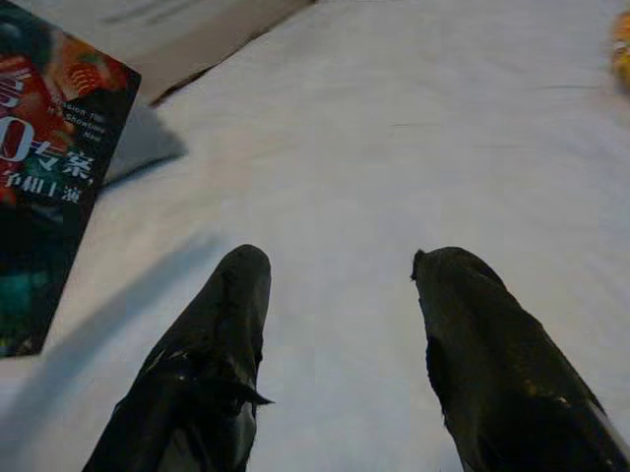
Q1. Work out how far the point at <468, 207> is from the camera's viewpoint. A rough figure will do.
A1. 36 cm

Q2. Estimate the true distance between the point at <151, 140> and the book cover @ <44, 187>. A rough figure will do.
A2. 27 cm

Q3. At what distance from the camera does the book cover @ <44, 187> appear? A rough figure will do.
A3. 22 cm

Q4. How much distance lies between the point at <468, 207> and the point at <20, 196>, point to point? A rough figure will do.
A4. 33 cm

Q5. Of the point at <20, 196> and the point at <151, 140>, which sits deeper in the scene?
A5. the point at <151, 140>

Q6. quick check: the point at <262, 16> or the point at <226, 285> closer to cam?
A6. the point at <226, 285>

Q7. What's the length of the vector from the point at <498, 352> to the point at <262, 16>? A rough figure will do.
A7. 96 cm

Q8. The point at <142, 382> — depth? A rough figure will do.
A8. 6 cm

